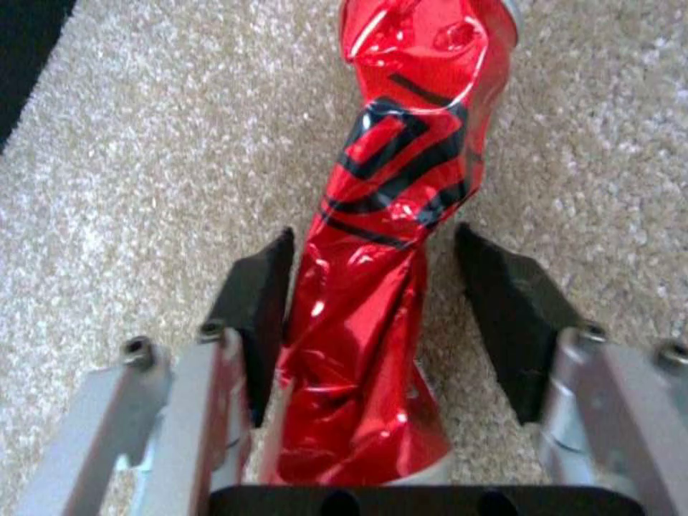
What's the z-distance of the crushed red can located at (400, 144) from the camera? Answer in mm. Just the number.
91
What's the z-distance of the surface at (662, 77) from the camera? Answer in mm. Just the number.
109
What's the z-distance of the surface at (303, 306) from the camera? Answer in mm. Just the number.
103
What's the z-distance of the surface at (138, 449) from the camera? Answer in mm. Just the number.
74
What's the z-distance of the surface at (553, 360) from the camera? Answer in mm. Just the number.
77
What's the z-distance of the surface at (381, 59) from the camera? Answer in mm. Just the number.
92
